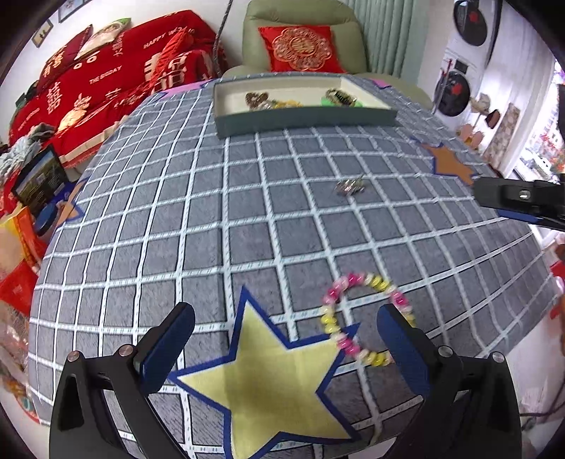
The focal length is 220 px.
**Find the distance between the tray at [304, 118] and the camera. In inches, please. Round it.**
10

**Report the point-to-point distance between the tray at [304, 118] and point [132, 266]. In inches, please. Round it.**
10

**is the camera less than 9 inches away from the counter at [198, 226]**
Yes

